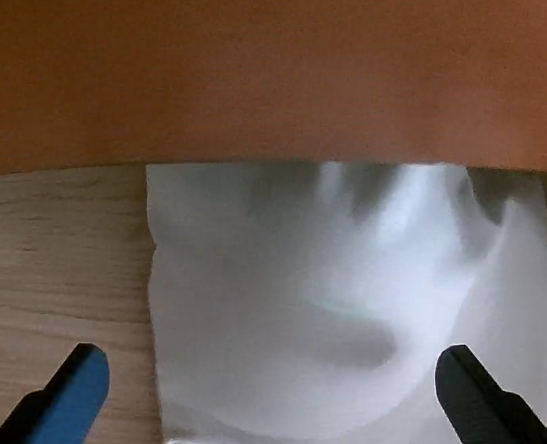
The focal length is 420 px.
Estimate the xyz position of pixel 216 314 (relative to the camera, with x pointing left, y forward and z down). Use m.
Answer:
(0.020, 0.143, 0.032)

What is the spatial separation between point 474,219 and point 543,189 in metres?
0.05

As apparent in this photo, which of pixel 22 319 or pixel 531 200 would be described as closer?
pixel 22 319

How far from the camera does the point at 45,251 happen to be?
146 mm

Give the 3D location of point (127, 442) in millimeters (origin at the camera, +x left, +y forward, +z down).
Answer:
(51, 125, 78)

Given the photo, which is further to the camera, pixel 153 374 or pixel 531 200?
pixel 531 200

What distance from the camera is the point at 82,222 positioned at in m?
0.15

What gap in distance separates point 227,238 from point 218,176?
0.078ft

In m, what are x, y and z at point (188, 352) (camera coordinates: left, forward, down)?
(0.030, 0.138, 0.045)

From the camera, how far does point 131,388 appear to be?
0.433 ft

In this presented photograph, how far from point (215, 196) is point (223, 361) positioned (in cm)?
6.0

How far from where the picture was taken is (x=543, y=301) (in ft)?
0.50

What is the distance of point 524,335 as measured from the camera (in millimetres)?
148

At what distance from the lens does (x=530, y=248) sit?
15.9 centimetres

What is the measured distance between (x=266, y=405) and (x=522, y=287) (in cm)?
11.7

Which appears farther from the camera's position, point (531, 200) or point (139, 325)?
point (531, 200)

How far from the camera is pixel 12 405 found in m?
0.13

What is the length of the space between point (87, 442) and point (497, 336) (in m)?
0.17

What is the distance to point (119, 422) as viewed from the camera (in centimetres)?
12.7

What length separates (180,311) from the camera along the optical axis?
0.469ft
